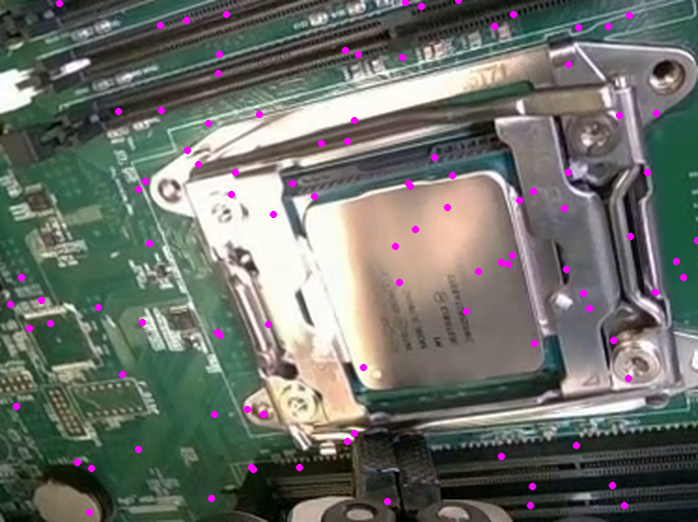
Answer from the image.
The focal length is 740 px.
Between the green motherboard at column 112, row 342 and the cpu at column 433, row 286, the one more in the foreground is the cpu.
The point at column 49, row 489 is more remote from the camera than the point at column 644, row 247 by 65 millimetres.
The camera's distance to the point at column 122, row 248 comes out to 159 millimetres.
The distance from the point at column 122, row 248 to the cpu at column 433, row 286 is 69 millimetres.
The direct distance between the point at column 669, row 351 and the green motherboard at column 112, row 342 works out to 120 millimetres.
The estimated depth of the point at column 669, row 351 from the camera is 138 millimetres.
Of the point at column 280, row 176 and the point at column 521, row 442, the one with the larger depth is the point at column 521, row 442.
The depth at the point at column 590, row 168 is 125 millimetres.
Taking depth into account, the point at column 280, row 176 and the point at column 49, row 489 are 117 millimetres apart.
